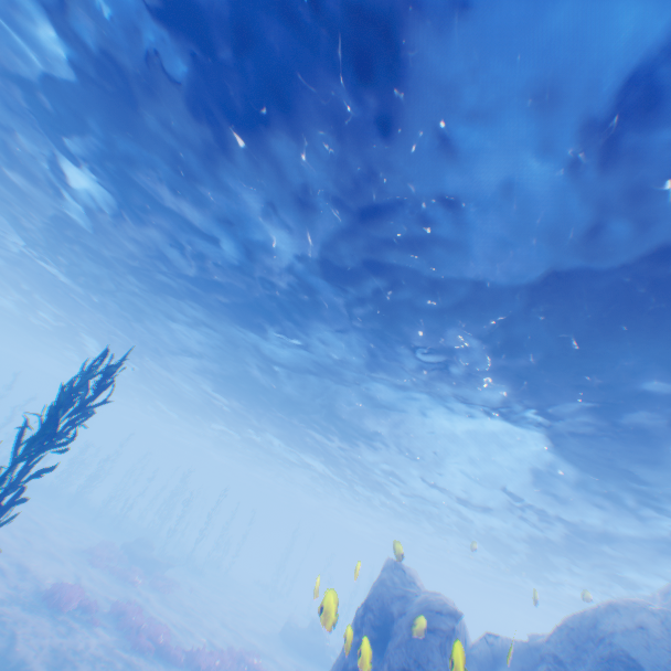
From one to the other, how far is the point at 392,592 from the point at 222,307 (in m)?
12.3

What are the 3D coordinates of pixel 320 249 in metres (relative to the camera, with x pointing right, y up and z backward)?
(-0.43, 2.46, -10.16)

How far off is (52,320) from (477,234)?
3752 centimetres

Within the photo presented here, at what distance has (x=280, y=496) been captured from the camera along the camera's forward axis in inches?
2892

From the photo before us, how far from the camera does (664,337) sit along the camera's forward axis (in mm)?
7720

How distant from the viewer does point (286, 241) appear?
412 inches

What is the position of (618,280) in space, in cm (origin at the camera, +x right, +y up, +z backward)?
(580, 112, -716)

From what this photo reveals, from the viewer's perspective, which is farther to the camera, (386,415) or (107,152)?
(386,415)

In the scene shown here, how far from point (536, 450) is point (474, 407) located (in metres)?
3.39

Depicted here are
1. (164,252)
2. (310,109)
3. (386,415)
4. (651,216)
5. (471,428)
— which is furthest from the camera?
(386,415)

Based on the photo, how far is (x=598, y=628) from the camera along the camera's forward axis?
8.94 metres

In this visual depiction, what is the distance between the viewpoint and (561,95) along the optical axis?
5.29 m

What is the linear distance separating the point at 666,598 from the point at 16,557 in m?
27.8

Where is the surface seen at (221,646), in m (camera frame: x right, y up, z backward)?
(-5.90, -16.07, -18.34)

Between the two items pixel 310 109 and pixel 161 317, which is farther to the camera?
pixel 161 317

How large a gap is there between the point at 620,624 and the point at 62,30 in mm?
19414

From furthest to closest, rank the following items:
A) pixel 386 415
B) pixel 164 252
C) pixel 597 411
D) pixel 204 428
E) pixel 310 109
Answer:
pixel 204 428, pixel 386 415, pixel 164 252, pixel 597 411, pixel 310 109

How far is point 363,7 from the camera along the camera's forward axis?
215 inches

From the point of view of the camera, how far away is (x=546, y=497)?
1726cm

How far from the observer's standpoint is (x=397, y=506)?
33362mm

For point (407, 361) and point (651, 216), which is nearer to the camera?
point (651, 216)

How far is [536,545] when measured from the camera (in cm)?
2458

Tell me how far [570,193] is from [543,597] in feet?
165
